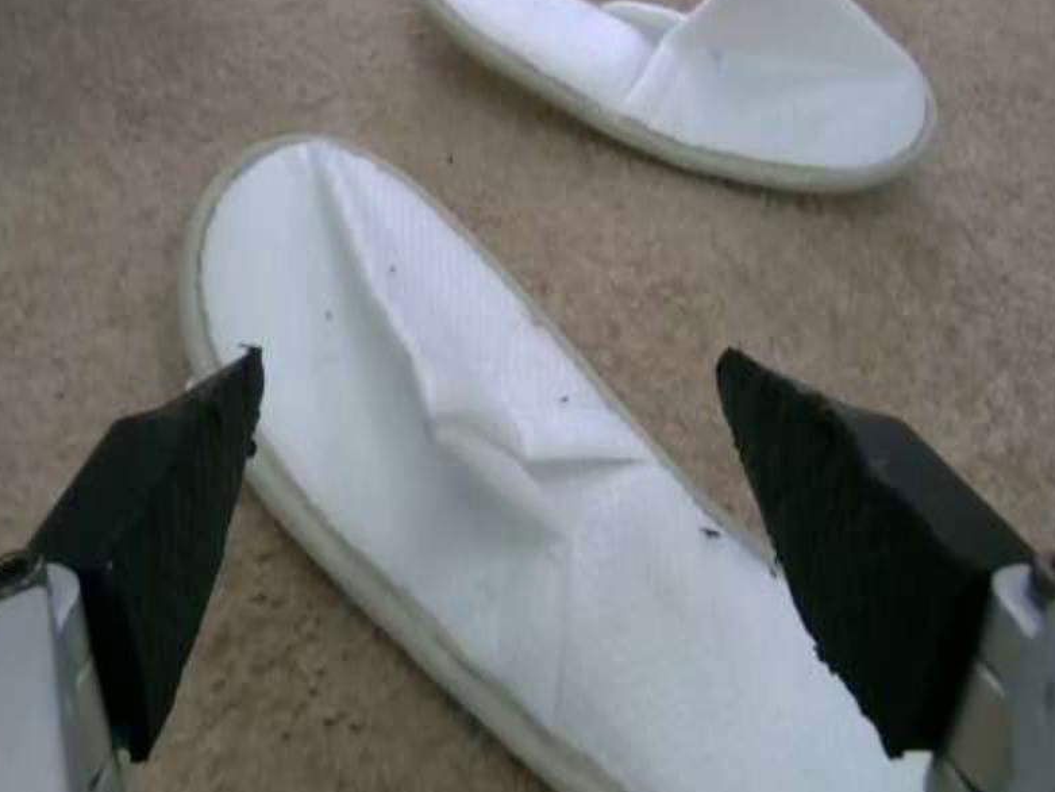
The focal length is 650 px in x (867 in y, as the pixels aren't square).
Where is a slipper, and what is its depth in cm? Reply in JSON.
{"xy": [492, 500], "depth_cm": 16.4}
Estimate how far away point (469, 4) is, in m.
0.29
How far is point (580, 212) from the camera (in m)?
0.26
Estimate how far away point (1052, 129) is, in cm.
35.0
